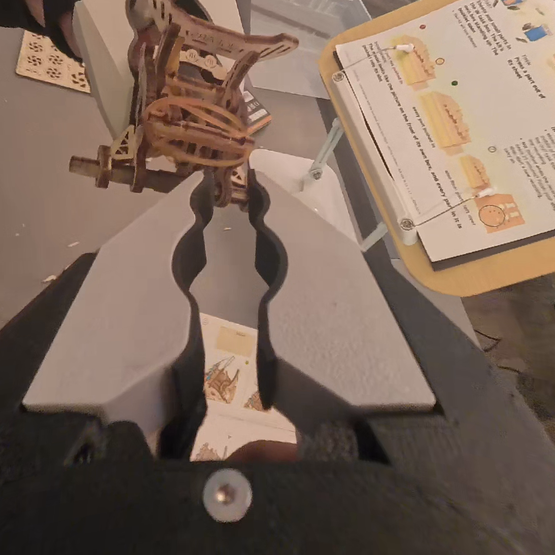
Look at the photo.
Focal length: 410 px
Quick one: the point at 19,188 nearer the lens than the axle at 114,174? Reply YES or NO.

NO.

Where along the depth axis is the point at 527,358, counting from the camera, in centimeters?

~204.8 centimeters.

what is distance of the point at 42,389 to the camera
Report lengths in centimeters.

~6.5 centimeters.

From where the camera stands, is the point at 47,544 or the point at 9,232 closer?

The point at 47,544.

